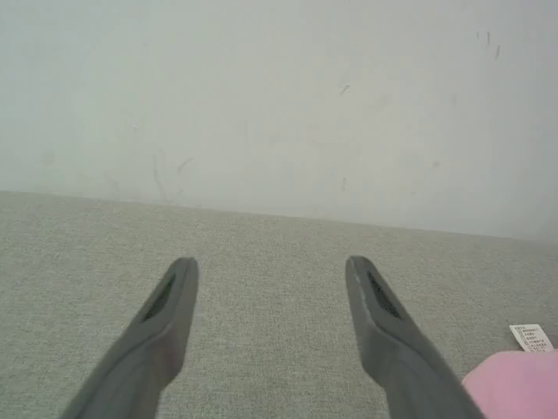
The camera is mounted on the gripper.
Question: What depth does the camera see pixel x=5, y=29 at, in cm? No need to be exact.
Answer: about 44 centimeters

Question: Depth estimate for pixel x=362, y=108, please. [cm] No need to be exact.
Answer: about 50 centimeters

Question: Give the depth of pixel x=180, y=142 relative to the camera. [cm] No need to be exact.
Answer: about 52 centimeters

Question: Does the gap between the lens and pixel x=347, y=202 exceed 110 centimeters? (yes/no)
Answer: no

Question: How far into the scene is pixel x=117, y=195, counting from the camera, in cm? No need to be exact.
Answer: about 55 centimeters

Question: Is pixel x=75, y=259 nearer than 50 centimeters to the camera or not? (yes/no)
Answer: yes

